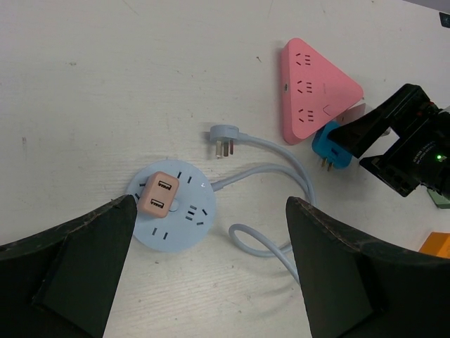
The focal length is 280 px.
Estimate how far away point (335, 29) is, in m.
0.472
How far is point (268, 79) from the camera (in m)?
0.405
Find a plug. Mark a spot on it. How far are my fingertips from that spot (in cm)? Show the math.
Where the fingertips would meet: pixel (209, 202), depth ≈ 14.9 cm
Plug: pixel (222, 134), depth ≈ 32.8 cm
Forward = object depth - fingertip depth = 32.8 - 14.9 = 17.9 cm
Right of the fingertips ≈ 0.9 cm
Down from the fingertips ≈ -6.1 cm
Straight-line distance = √(forward² + right² + down²) = √(17.9² + 0.9² + (-6.1)²) = 18.9 cm
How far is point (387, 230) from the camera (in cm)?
45.1
